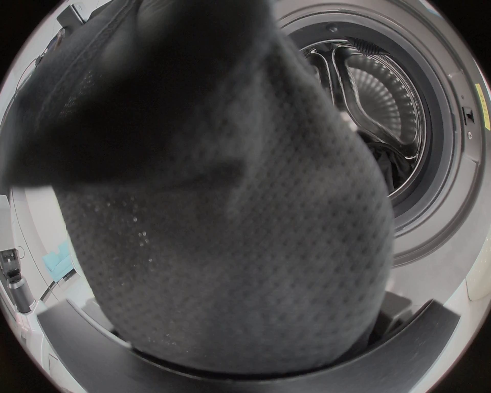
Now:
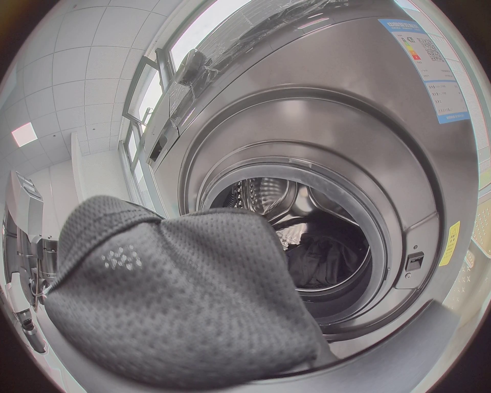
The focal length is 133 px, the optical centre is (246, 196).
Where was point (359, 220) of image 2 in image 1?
moved
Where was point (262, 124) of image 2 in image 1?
out of view
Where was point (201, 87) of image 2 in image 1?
out of view
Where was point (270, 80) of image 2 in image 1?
out of view
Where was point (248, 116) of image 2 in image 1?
out of view
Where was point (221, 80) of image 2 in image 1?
out of view
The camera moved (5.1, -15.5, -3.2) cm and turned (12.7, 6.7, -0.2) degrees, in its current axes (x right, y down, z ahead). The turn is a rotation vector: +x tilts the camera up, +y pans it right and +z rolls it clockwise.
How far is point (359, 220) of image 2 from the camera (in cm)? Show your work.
In image 1: it moved, so can't triangulate
Estimated depth ≈ 10.1 cm
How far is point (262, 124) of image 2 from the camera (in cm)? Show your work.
In image 1: out of view, so can't triangulate
Estimated depth ≈ 13.1 cm
